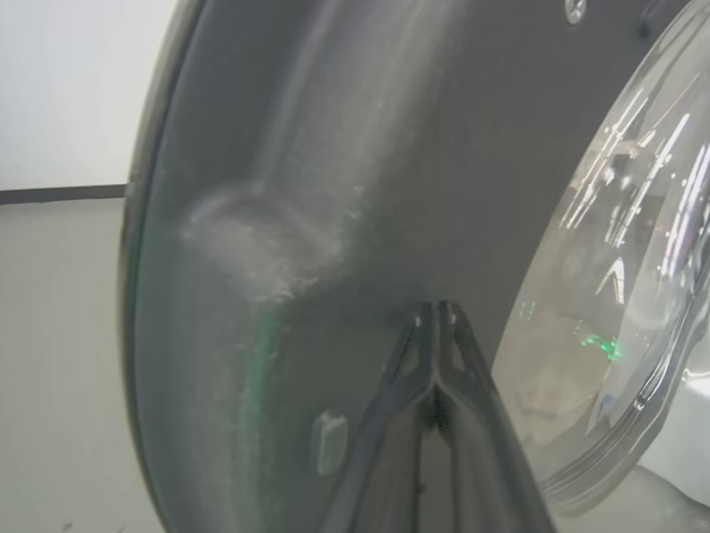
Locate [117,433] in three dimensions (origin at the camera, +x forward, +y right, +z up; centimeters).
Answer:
(68.2, -33.7, -24.2)

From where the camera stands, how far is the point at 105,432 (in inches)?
27.04

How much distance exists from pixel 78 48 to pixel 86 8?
0.08 metres

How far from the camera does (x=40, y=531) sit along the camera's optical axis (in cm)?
57.0

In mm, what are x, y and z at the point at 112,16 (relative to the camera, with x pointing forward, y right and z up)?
(919, -460, 480)

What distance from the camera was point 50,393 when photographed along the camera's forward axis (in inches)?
29.51

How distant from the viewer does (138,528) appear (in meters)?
0.56

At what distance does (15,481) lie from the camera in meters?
0.63

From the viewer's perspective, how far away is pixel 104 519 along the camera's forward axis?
1.921 feet

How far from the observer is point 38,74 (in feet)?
3.25

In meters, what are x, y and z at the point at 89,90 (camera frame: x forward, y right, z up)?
(1.009, -0.548, 0.367)

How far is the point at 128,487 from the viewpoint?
613mm

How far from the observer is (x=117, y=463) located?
64.6 cm
